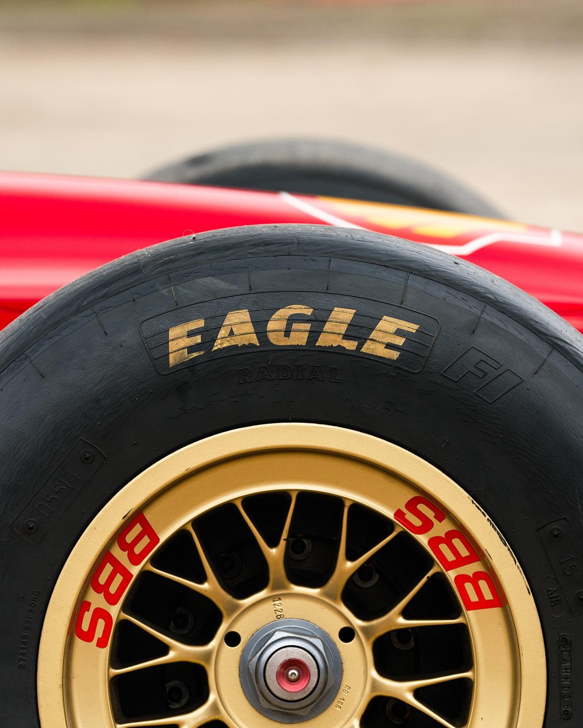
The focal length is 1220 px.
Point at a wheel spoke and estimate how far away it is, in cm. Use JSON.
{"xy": [398, 614], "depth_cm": 80.1}
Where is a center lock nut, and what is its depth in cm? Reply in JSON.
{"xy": [291, 670], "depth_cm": 78.3}
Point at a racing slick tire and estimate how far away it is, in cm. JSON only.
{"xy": [328, 174], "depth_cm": 146.2}
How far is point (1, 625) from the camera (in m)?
0.776
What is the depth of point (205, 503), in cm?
79.3
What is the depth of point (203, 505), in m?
0.793
